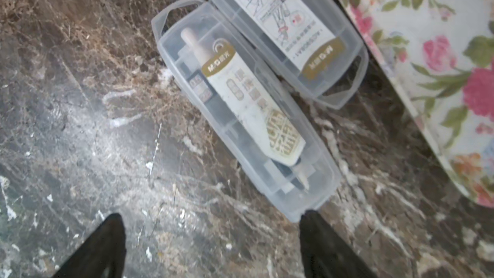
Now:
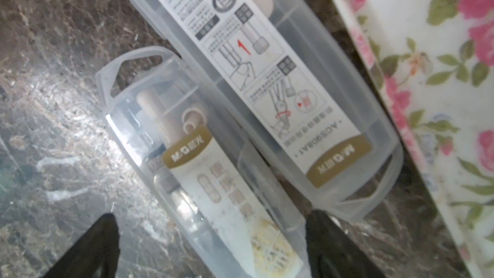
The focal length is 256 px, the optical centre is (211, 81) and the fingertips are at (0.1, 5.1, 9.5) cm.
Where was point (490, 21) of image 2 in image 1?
out of view
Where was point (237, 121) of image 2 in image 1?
[251, 42]
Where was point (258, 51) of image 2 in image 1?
out of view
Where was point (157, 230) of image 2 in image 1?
[194, 143]
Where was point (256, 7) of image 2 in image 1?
out of view
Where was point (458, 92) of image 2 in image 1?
[404, 15]
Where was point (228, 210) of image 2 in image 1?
[249, 105]
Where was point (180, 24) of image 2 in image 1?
out of view
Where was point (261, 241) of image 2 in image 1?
[273, 127]
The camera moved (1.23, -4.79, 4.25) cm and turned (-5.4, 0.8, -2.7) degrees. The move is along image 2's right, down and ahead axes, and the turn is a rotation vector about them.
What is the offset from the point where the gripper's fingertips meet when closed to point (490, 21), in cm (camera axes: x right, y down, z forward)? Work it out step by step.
In image 1: out of view, so can't triangulate
Depth by eye ≈ 9.5 cm
Right of the camera ≈ 10.5 cm
Down from the camera ≈ -2.1 cm
From the fingertips = (right, down, depth) − fingertips = (10.5, -2.1, 9.5) − (0.1, 5.1, 9.5) = (10.4, -7.2, 0.0) cm
Is that point where the fingertips would close? no
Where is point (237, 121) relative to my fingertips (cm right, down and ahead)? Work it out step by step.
In image 1: (251, 42)
Lens distortion: small
Without the rotation = (251, 42) rotated by (5.4, -0.8, 2.7) degrees = (250, 19)
Disparity in y = 19 − 121 = -102 px
Pixels from centre = 19 − 81 = -62 px
Depth = (focal length × move down − pixels from centre × move ahead) / disparity = (256 × (-4.79) − (-62) × 4.25) / (-102) = (-1226.24 − (-263.5)) / (-102) = -962.74 / (-102) = 9.4 cm
Right of the camera = (x − centre x) × depth / focal length = (237 − 211) × 9.4 / 256 = 1.0 cm
Down from the camera = (y − centre y) × depth / focal length = (121 − 81) × 9.4 / 256 = 1.5 cm
From the fingertips = (right, down, depth) − fingertips = (1.0, 1.5, 9.4) − (0.1, 5.1, 9.5) = (0.9, -3.6, -0.1) cm
Is that point where the fingertips would close? no
